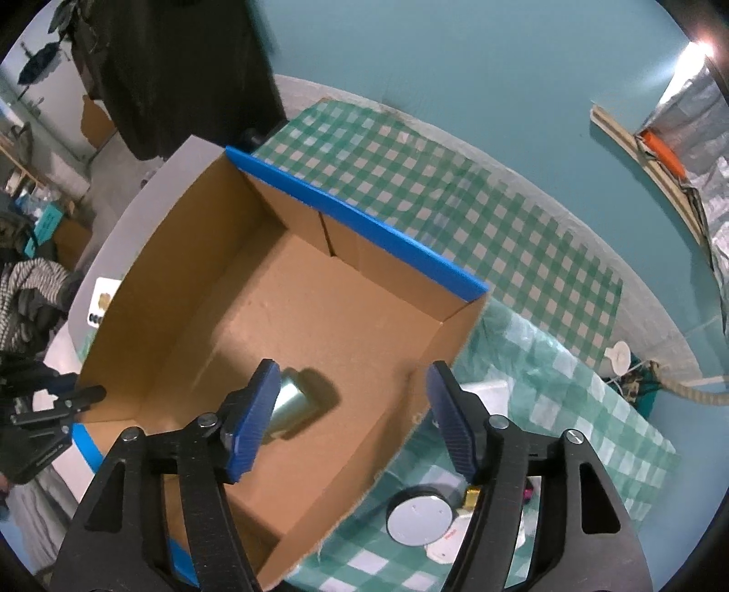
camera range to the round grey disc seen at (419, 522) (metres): 0.179
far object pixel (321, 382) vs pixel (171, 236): pixel (321, 382)
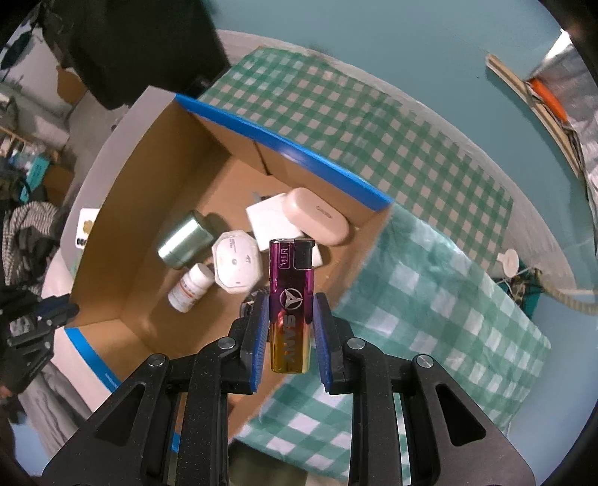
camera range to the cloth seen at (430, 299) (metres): 0.240
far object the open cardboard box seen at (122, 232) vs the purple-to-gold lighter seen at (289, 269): open cardboard box
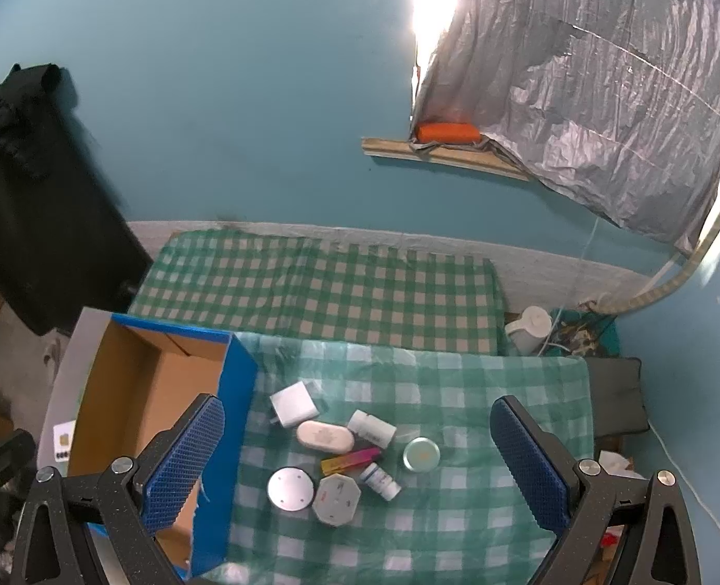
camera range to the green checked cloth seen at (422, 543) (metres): 0.311
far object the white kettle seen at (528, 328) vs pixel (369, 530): white kettle seen at (528, 328)
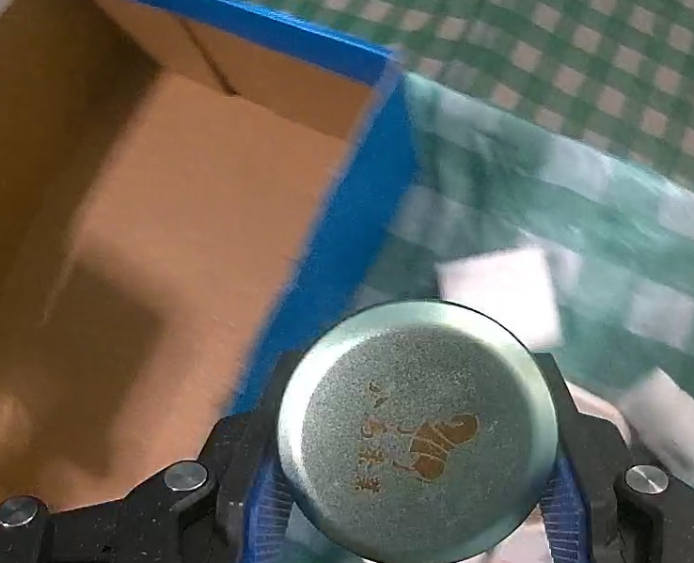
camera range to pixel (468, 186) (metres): 0.299
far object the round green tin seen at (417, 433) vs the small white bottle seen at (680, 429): small white bottle
